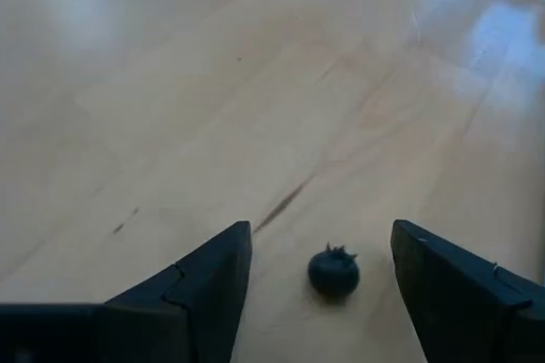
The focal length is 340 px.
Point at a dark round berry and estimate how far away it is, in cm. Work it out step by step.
Pixel: (333, 271)
Edges: (317, 254), (353, 290)
Apparent size = √((353 - 317)² + (290 - 254)²) = 51 px
Actual size ≈ 1.7 cm
Depth = focal length × actual size / apparent size = 340 × 1.7 / 51 = 11.3 cm
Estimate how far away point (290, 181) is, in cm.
14.5
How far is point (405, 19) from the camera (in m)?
0.223
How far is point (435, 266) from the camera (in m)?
0.076
